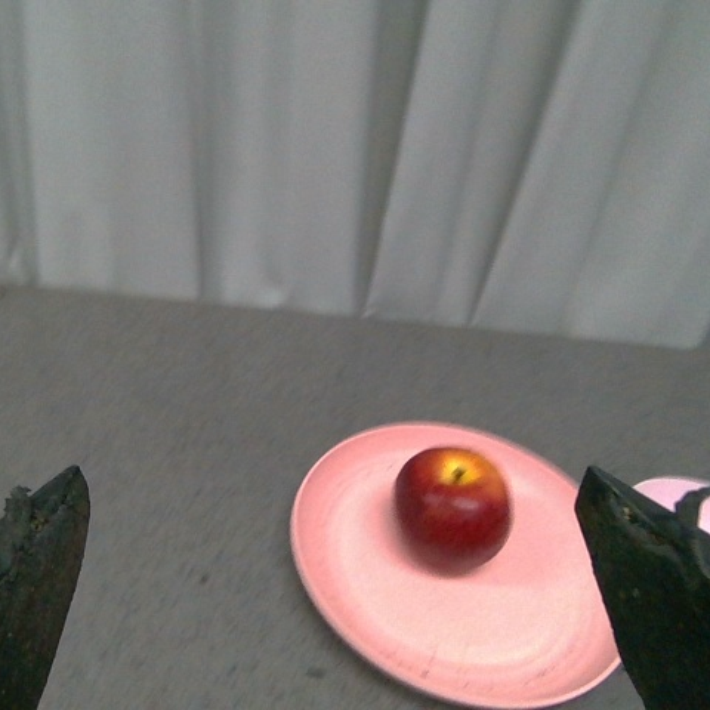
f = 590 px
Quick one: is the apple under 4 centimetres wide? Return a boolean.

False

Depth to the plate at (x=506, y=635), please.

37.0 centimetres

